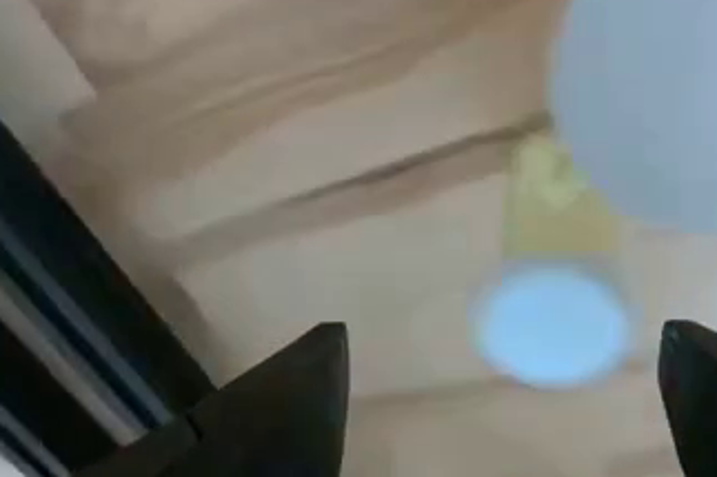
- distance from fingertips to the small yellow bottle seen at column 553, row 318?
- 0.6 in
